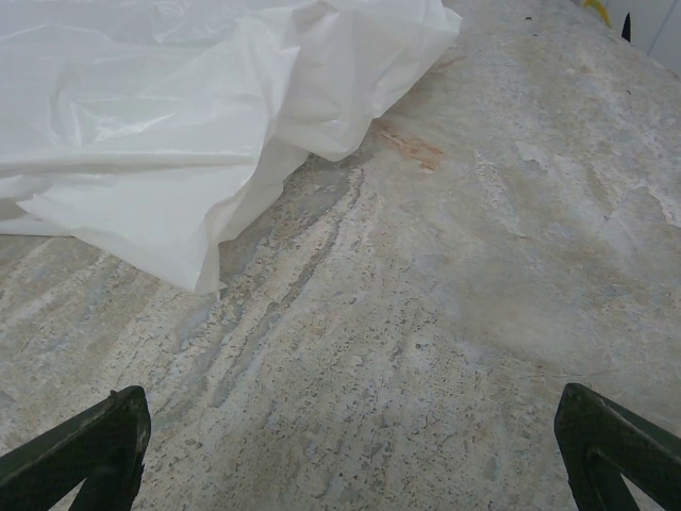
Of the spot at pixel (474, 400) and the spot at pixel (134, 312), which one is farther from the camera?
The spot at pixel (134, 312)
What's the camera depth reading for the spot at pixel (601, 355)? Give it in centimeters.
13.8 cm
Verify: the spot at pixel (548, 345) has smaller depth from the camera than the spot at pixel (520, 143).
Yes
